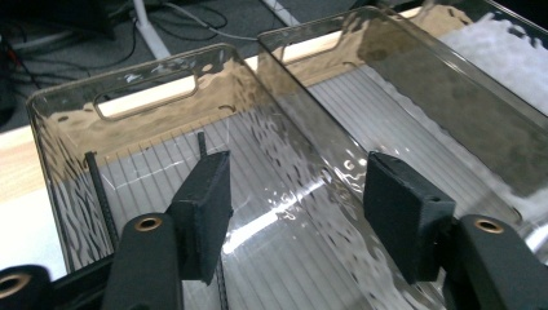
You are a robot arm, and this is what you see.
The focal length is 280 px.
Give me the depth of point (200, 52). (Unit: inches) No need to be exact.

About 9 inches.

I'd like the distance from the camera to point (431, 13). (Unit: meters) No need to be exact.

About 0.42 meters.

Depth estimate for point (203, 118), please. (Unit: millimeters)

About 291 millimeters.

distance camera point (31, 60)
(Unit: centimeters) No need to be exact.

About 126 centimeters.

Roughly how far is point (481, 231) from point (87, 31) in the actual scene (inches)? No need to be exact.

About 60 inches.

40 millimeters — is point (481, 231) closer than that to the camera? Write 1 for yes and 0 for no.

0

